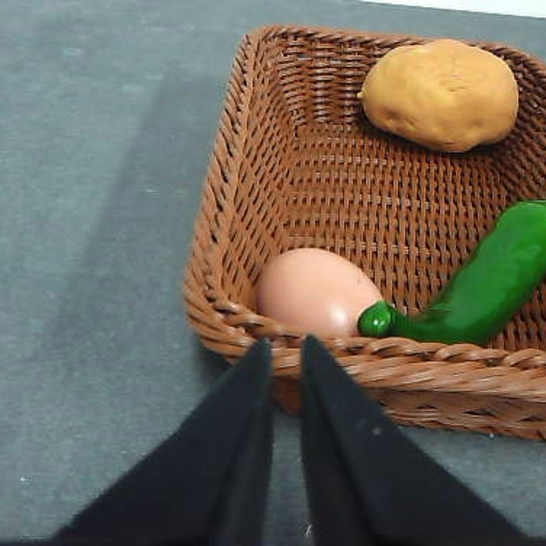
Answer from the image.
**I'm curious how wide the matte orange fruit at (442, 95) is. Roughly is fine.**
9cm

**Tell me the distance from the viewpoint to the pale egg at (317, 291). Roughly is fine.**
24cm

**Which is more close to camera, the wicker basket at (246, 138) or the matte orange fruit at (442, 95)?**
The wicker basket

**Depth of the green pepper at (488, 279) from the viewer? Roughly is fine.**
28cm

